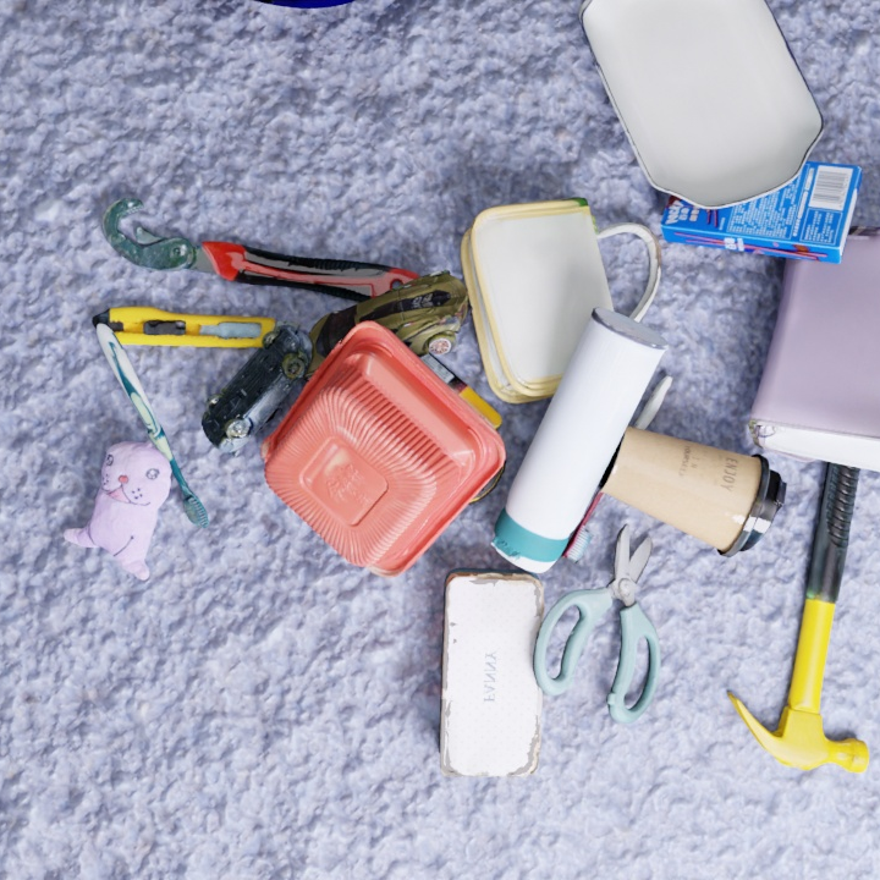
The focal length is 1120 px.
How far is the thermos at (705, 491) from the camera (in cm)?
95.1
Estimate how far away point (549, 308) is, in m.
0.945
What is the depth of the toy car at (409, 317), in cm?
93.8
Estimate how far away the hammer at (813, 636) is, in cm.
99.2
